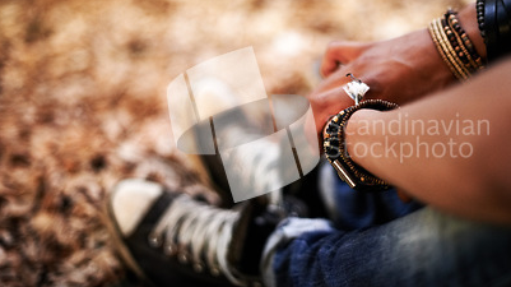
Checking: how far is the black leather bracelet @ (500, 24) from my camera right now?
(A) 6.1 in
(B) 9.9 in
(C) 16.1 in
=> (C) 16.1 in
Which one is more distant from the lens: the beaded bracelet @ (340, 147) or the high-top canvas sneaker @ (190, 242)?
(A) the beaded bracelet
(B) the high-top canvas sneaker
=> (B) the high-top canvas sneaker
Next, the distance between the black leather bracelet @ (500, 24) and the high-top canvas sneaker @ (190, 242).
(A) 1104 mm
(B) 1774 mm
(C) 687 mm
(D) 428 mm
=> (D) 428 mm
